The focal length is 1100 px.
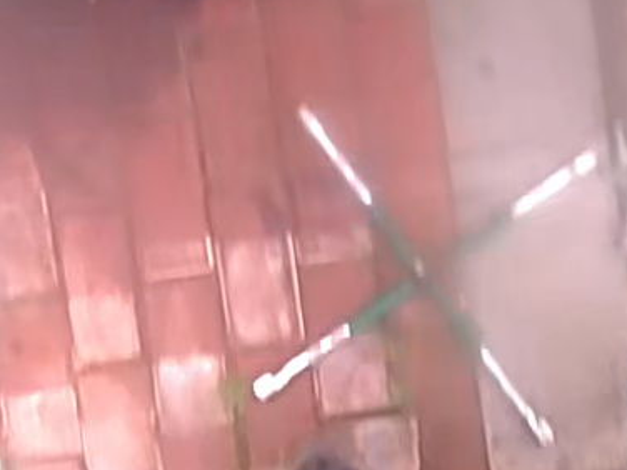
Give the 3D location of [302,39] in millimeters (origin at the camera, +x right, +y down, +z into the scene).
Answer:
(-13, -242, 1364)

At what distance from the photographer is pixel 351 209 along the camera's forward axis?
1.351m

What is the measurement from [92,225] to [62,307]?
10.8cm

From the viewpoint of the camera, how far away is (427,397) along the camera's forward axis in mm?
1319

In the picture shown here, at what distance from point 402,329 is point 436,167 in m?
0.202

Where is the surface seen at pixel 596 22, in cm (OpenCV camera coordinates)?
(34.4, -25.9, 134.2)

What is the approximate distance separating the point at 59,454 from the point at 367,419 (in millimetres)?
392

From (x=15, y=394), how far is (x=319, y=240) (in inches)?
16.71

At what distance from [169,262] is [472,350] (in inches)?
15.18

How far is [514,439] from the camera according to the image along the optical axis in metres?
1.316

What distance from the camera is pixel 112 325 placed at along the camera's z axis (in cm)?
137.2

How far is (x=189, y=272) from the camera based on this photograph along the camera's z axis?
1360mm

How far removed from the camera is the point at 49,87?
4.614 ft

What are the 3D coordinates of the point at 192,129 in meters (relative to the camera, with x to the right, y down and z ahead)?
(-0.150, -0.131, 1.371)

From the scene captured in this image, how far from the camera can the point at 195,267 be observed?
1358 mm

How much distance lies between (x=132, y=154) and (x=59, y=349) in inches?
10.22

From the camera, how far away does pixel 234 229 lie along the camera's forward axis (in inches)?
53.48

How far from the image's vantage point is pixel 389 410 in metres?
1.299
